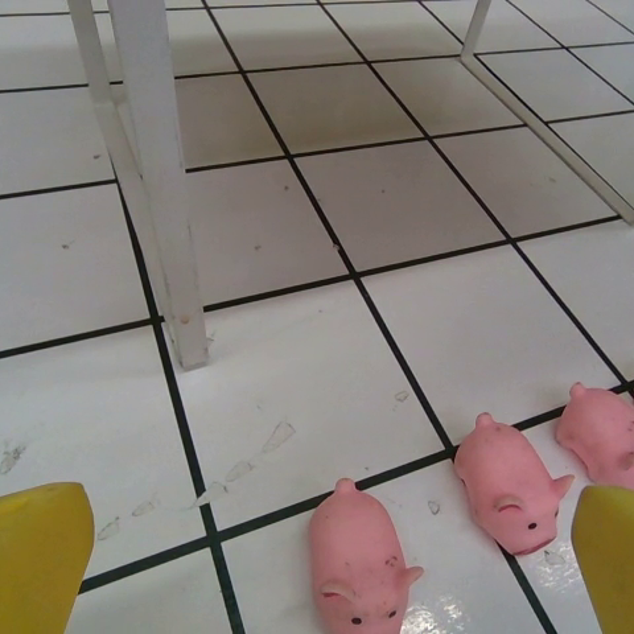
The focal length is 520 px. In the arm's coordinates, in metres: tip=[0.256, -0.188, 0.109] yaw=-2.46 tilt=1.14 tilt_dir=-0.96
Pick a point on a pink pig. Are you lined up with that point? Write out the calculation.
Pink pig: at (363, 580)
Where the gripper would land if it went straight down: (285, 613)
Gap right in the image ≈ 0.021 m
Gap up in the image ≈ 0.006 m
Image right, in the arm's axes = (cos(yaw), sin(yaw)) = (cos(-2.46), sin(-2.46)) = (-0.777, -0.630)
Image up, in the arm's axes = (-sin(yaw), cos(yaw)) = (0.630, -0.777)
Move = gap right * image right + gap up * image up = 0.021 * (-0.777, -0.630) + 0.006 * (0.630, -0.777) = (-0.013, -0.018) m
Target = tip + move = (0.256, -0.188) + (-0.013, -0.018) = (0.243, -0.206) m
Length of the move = sqrt((-0.013)^2 + (-0.018)^2) = 0.022 m
Lined up (within 0.02 m)? 0.022 >= 0.02, so no
